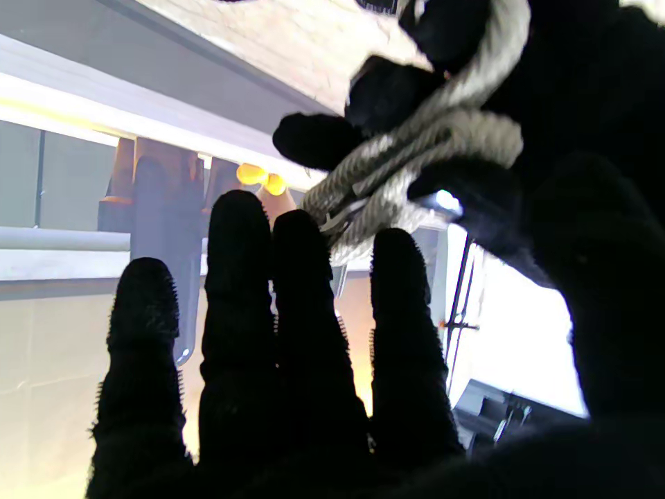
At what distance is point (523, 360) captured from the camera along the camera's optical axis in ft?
12.478

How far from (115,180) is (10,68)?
11.8cm

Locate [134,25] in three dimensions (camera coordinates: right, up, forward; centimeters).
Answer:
(-20.3, 23.0, 37.4)

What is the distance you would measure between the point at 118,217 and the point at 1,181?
0.099 m

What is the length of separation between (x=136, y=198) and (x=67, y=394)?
200 mm

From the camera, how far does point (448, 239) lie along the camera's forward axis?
1208mm

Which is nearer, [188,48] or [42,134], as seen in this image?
[42,134]

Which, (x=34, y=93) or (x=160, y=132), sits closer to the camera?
(x=34, y=93)

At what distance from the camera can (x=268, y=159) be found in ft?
1.769

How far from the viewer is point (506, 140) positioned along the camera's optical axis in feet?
0.393

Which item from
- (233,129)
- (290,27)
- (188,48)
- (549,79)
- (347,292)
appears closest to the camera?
(549,79)

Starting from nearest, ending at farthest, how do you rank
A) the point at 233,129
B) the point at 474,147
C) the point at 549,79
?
the point at 474,147 → the point at 549,79 → the point at 233,129

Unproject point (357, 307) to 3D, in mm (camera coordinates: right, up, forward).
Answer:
(49, -118, 778)

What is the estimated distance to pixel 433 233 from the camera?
1125 mm

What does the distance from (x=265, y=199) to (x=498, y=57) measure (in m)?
0.447

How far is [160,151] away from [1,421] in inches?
11.35

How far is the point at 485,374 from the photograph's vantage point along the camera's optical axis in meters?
3.989

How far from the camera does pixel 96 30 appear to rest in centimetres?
34.4

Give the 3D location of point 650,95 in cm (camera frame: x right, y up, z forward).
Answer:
(10.6, 5.1, 13.1)

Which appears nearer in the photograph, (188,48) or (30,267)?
(30,267)

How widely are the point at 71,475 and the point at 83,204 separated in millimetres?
263

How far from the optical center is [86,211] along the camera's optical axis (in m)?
0.344

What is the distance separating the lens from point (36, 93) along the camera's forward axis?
12.04 inches
